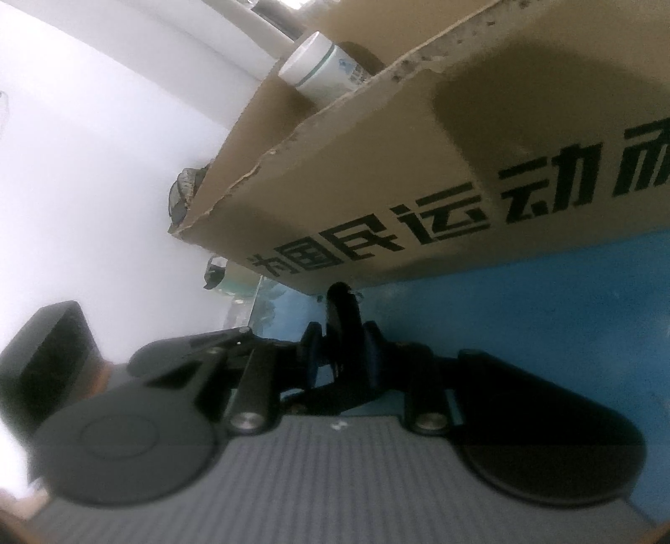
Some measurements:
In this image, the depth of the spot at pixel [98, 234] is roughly 116cm.
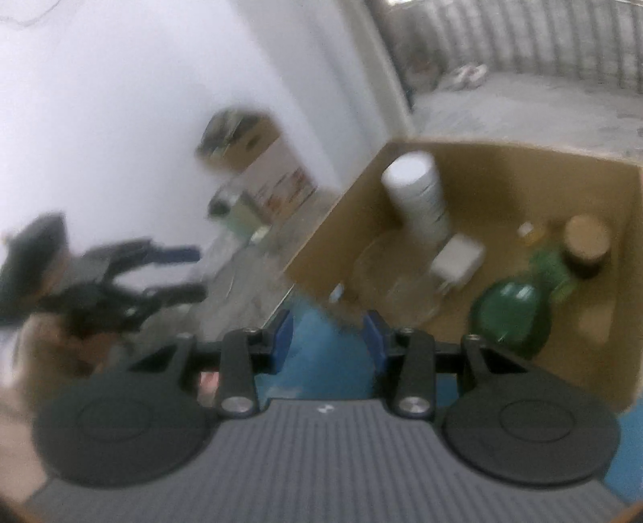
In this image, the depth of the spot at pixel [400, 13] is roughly 169cm.
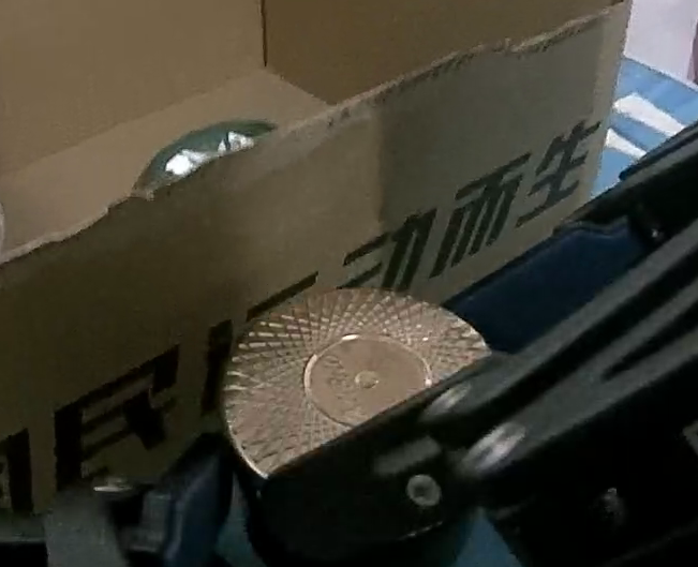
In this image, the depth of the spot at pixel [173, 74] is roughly 39cm.
